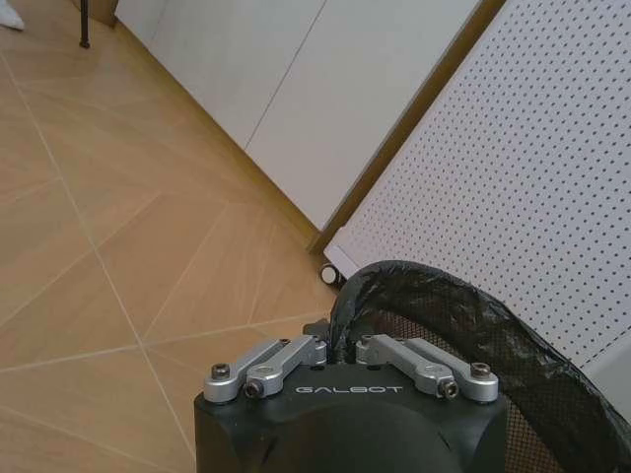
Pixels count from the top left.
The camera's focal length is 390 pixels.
estimated depth of point (554, 264): 71 cm.
point (212, 332) range from camera: 64 cm.
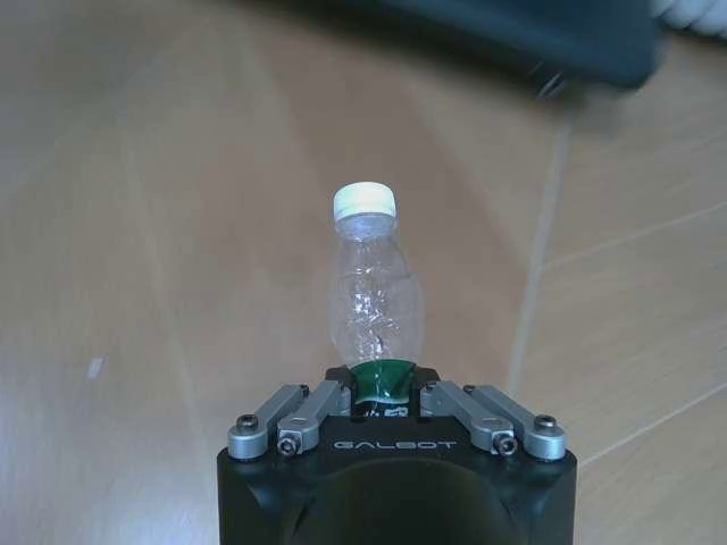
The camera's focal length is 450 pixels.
estimated depth of point (225, 143): 48 cm.
point (604, 458) range from camera: 38 cm.
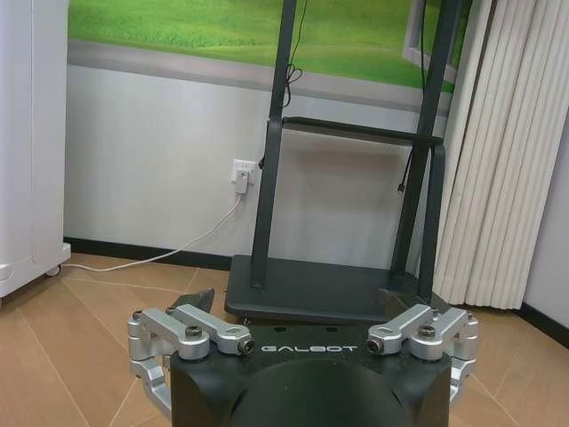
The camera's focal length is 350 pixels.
estimated depth of point (44, 241): 98 cm.
point (205, 246) range from camera: 136 cm.
